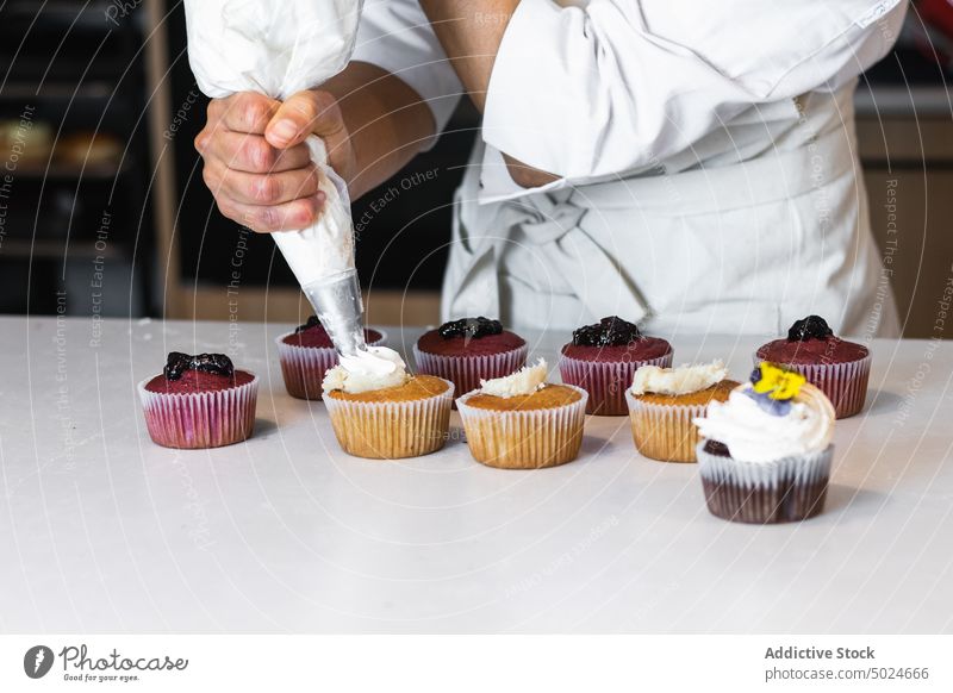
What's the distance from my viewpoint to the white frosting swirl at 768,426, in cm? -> Around 97.2 centimeters.
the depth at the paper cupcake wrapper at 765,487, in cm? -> It's about 97.4 centimeters away.
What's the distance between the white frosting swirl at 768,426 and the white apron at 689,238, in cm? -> It comes to 39.6 centimeters.
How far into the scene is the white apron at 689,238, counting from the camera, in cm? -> Looks like 134.9 centimeters.
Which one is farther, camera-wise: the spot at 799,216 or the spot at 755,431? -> It's the spot at 799,216.
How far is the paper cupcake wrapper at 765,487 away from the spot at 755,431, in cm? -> Somewhere around 3.0 centimeters.
